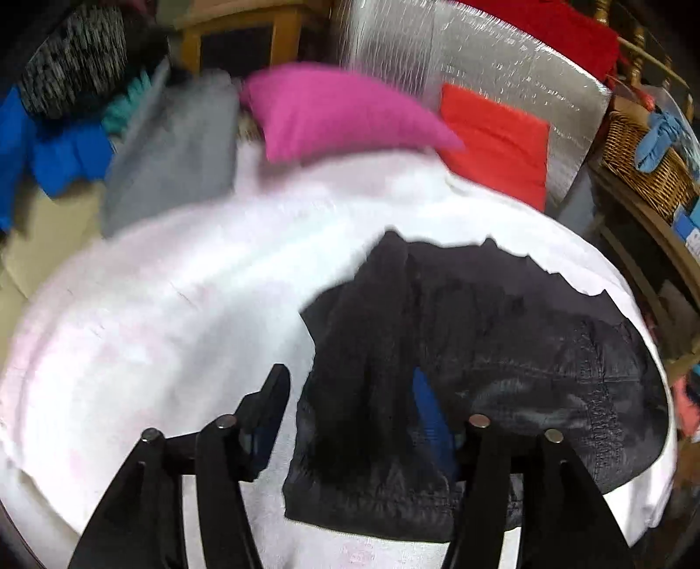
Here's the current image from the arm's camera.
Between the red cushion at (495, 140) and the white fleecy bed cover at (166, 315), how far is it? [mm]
858 mm.
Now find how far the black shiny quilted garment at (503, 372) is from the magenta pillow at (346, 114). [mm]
389 mm.
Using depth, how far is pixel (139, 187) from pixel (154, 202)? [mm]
44 mm.
